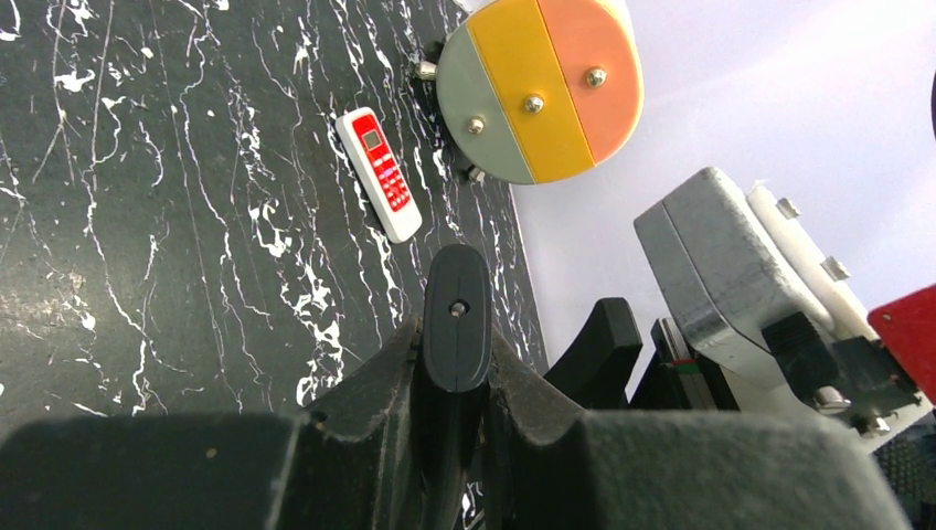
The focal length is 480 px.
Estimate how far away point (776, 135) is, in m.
0.695
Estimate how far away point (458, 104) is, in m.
0.590
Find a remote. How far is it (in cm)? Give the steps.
Position in the image: (359, 127)
Edge pixels: (351, 112), (410, 236)
Apparent size = √((410 − 351)² + (236 − 112)²) = 137 px
True size ≈ 13.3 cm
Distance = focal length × true size / apparent size = 480 × 13.3 / 137 = 46.6 cm
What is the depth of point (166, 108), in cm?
30.0
